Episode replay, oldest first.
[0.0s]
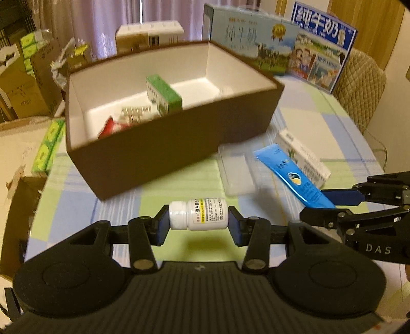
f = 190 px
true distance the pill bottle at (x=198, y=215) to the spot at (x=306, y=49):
66 centimetres
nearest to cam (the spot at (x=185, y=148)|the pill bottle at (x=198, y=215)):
The pill bottle at (x=198, y=215)
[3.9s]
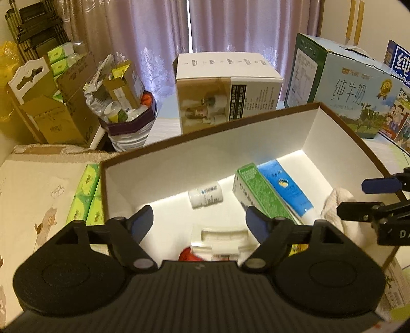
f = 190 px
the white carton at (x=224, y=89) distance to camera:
30 centimetres
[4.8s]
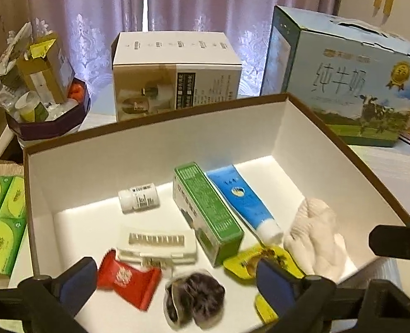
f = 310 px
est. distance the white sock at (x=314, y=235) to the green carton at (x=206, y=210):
13 centimetres
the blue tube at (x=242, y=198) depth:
40 centimetres
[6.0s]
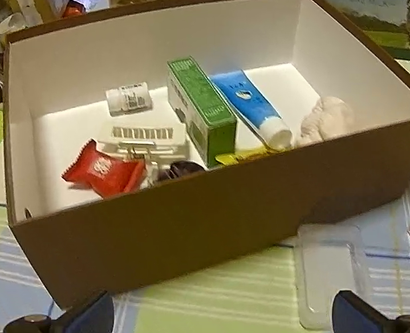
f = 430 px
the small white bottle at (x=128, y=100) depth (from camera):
46 centimetres
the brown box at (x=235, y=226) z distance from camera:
31 centimetres
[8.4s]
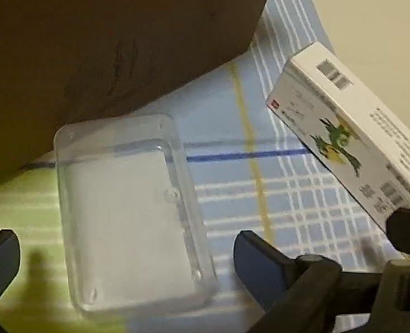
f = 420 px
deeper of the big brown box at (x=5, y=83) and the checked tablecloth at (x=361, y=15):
The checked tablecloth
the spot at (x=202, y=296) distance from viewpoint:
18 centimetres
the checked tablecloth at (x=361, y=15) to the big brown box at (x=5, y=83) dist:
27 centimetres
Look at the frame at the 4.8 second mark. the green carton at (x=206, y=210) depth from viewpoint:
33 centimetres
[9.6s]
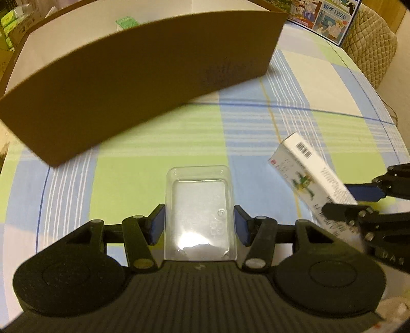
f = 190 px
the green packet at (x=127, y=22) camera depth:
24 centimetres
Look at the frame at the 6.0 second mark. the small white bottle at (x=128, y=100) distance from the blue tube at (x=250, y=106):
13 centimetres
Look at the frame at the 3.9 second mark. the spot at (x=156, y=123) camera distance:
42 centimetres
